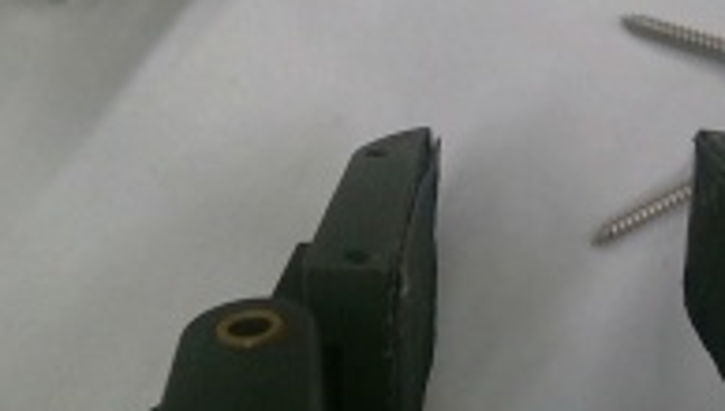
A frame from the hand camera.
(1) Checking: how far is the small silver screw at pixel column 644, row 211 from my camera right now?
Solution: It's about 0.125 meters away.
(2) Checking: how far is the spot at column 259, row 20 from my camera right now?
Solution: It's about 0.131 meters away.
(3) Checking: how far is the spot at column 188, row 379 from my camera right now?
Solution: It's about 0.066 meters away.
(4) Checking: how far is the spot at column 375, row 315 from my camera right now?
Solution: It's about 0.074 meters away.
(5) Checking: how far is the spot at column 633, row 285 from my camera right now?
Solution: It's about 0.124 meters away.
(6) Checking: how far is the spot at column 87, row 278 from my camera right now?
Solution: It's about 0.124 meters away.
